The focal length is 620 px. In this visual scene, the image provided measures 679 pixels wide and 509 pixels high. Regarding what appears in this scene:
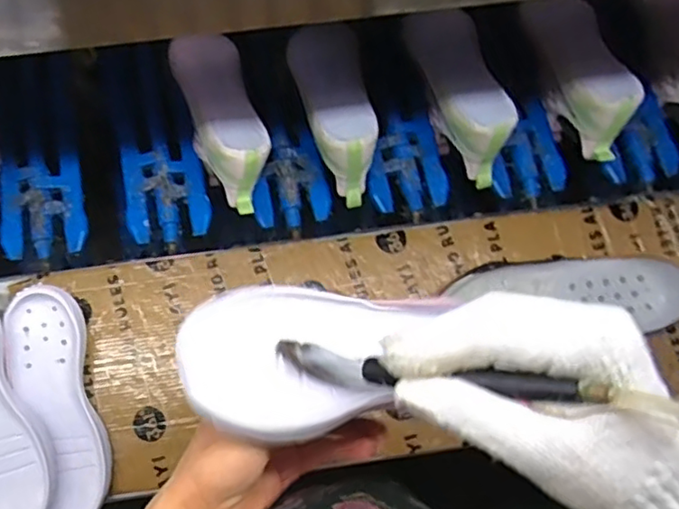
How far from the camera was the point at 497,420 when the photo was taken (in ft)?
0.922

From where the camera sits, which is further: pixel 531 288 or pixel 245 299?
pixel 531 288

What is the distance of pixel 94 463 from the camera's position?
0.541 metres

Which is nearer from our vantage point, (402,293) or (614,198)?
(402,293)

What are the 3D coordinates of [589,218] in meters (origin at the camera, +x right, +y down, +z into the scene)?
(0.260, -0.036, 0.733)

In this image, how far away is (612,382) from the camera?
26.9cm

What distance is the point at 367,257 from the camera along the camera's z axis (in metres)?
0.680

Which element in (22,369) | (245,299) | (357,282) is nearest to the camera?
(245,299)

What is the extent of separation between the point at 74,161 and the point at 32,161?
0.046 meters

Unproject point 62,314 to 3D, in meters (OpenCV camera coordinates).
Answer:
(-0.272, 0.058, 0.566)

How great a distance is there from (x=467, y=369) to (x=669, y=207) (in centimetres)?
54.8

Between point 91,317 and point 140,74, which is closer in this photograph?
point 91,317

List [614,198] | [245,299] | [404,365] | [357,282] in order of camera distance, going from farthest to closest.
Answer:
[614,198], [357,282], [245,299], [404,365]

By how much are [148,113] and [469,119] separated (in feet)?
1.168

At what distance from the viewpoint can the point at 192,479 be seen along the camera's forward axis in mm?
324

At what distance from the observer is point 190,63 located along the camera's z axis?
2.187 feet

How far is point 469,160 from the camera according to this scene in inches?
29.38

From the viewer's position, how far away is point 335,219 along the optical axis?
2.382 ft

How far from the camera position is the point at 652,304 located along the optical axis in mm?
685

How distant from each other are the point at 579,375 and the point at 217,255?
1.421 ft

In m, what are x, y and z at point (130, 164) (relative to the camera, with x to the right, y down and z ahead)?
(-0.241, -0.104, 0.684)

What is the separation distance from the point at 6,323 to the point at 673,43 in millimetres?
794

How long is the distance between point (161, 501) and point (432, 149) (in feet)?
1.845
